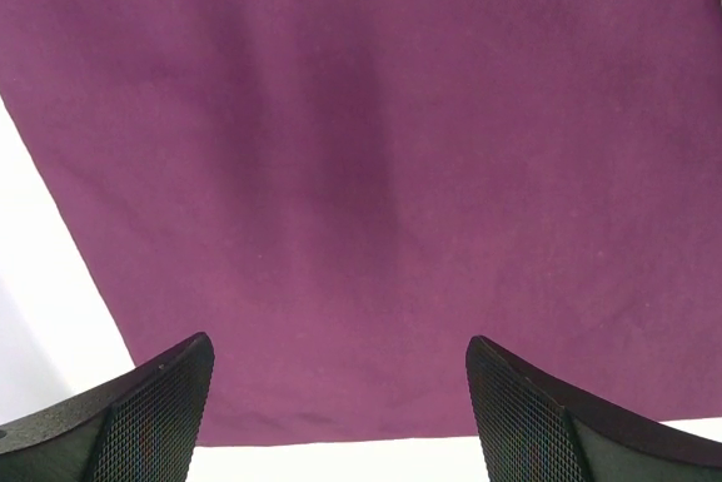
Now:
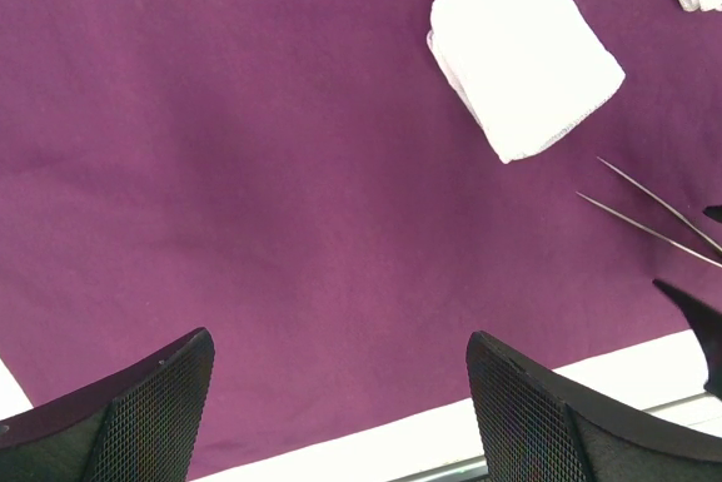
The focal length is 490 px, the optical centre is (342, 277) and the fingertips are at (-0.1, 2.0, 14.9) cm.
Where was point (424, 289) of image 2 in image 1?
[593, 298]
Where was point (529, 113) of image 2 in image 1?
out of view
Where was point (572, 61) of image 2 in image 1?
out of view
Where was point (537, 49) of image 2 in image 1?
out of view
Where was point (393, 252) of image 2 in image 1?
[568, 247]
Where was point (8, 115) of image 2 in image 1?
[132, 8]
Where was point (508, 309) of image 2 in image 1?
[693, 340]
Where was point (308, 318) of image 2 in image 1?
[441, 305]
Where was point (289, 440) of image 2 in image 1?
[387, 427]
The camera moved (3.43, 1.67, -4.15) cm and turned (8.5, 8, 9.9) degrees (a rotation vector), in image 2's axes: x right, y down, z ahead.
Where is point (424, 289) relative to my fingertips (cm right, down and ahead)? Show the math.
Same point in image 1: (593, 298)
Lens distortion: small
With the camera's turn undone = (593, 298) rotated by (-8.5, -8, -9.9) degrees = (520, 332)
Parallax in x = 520 − 424 = 96 px
Pixels from centre = 520 − 342 = 178 px
Depth = (focal length × move right − pixels from centre × move ahead) ÷ parallax = (490 × 3.43 − 178 × (-4.15)) ÷ 96 = (1680.7 − (-738.7)) ÷ 96 = 2419.4 ÷ 96 = 25.2 cm
Right of the camera = (x − centre x) × depth ÷ focal length = (424 − 342) × 25.2 ÷ 490 = 4.2 cm
Down from the camera = (y − centre y) × depth ÷ focal length = (289 − 277) × 25.2 ÷ 490 = 0.6 cm
From the fingertips = (right, down, depth) − fingertips = (4.2, 0.6, 25.2) − (-0.1, 2.0, 14.9) = (4.3, -1.4, 10.3) cm
Between the fingers? no
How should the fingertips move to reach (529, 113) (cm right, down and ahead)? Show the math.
Same point in image 1: out of view, so can't triangulate
Depth by eye ≈ 20.6 cm
Right of the camera ≈ 8.0 cm
Down from the camera ≈ -7.0 cm
From the fingertips = (right, down, depth) − fingertips = (8.0, -7.0, 20.6) − (-0.1, 2.0, 14.9) = (8.1, -9.0, 5.7) cm
Between the fingers? no
